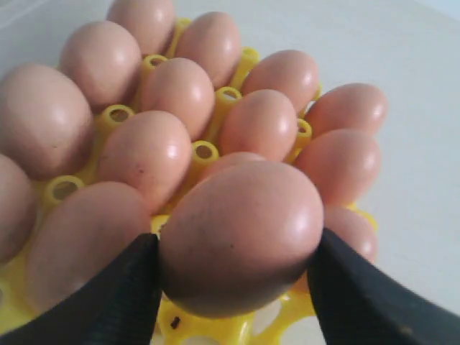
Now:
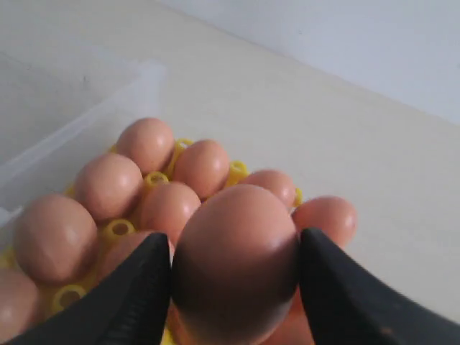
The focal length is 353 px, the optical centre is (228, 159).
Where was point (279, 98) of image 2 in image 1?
out of view
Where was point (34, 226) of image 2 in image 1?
[13, 101]
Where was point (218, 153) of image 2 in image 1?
[230, 31]
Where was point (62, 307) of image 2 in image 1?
[59, 197]
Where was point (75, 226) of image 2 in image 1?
[65, 104]
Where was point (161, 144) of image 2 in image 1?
[160, 18]
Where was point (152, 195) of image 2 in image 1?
[154, 76]
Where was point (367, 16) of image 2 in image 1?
out of view
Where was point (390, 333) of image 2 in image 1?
on the gripper
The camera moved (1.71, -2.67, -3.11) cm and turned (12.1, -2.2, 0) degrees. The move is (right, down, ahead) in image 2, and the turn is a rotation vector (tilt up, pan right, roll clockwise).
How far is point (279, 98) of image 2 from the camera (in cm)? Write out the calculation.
In image 1: out of view, so can't triangulate
Estimated depth ≈ 45.0 cm
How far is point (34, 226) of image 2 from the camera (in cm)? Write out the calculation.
In image 1: (13, 101)
Lens distortion: small
Without the rotation = (13, 101) rotated by (-12.1, 2.2, 0) degrees = (34, 177)
Parallax in y = 177 - 226 = -49 px
Pixels from centre = 177 - 159 = 18 px
Depth = (focal length * move down - pixels from centre * move ahead) / parallax = (353 * (-2.67) - 18 * (-3.11)) / (-49) = (-942.51 - (-55.98)) / (-49) = -886.53 / (-49) = 18.1 cm
